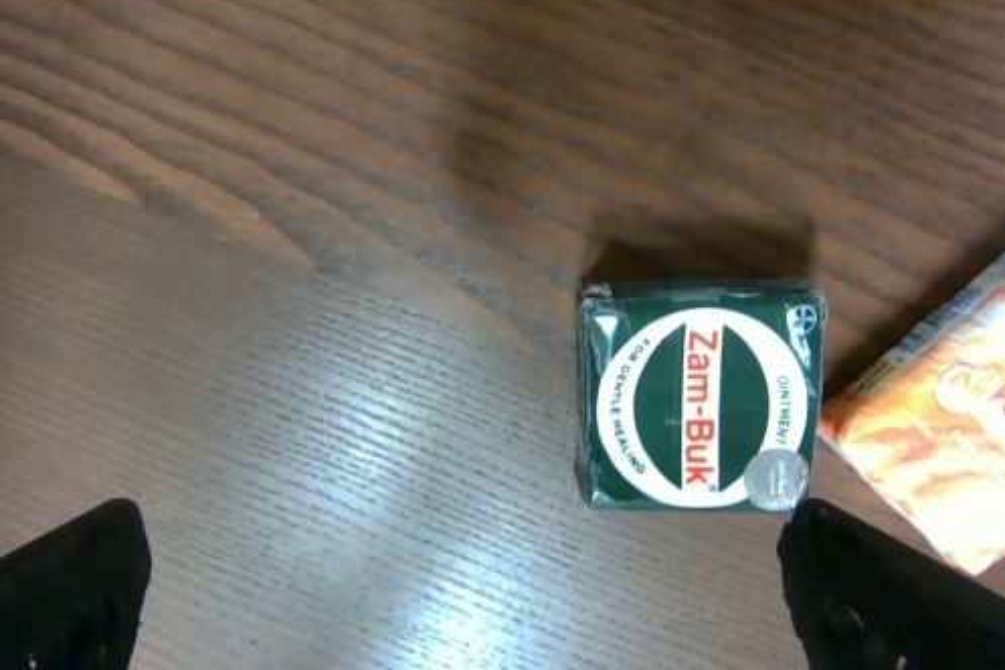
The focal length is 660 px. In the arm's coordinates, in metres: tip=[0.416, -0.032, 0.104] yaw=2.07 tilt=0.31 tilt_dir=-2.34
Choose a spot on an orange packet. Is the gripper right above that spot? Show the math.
Orange packet: pixel (963, 426)
Going straight down, the gripper lands at: (489, 357)
Offset right in the picture ≈ 0.123 m
Offset up in the picture ≈ -0.007 m
Picture right, in the arm's axes = (cos(yaw), sin(yaw)) = (cos(2.07), sin(2.07)) = (-0.479, 0.878)
Picture up, in the arm's axes = (-sin(yaw), cos(yaw)) = (-0.878, -0.479)
Move = offset right × picture right + offset up × picture up = 0.123 × (-0.479, 0.878) + (-0.007) × (-0.878, -0.479) = (-0.053, 0.111) m
Target = tip + move = (0.416, -0.032) + (-0.053, 0.111) = (0.363, 0.079) m
Length of the move = √((-0.053)² + 0.111²) = 0.123 m
Lined up (within 0.02 m)? 0.123 ≥ 0.02, so no
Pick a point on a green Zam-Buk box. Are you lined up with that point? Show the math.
Green Zam-Buk box: pixel (698, 349)
Going straight down, the gripper lands at: (489, 357)
Offset right in the picture ≈ 0.056 m
Offset up in the picture ≈ 0.011 m
Picture right, in the arm's axes = (cos(yaw), sin(yaw)) = (cos(2.07), sin(2.07)) = (-0.479, 0.878)
Picture up, in the arm's axes = (-sin(yaw), cos(yaw)) = (-0.878, -0.479)
Move = offset right × picture right + offset up × picture up = 0.056 × (-0.479, 0.878) + 0.011 × (-0.878, -0.479) = (-0.036, 0.044) m
Target = tip + move = (0.416, -0.032) + (-0.036, 0.044) = (0.380, 0.012) m
Length of the move = √((-0.036)² + 0.044²) = 0.057 m
Lined up (within 0.02 m)? 0.057 ≥ 0.02, so no
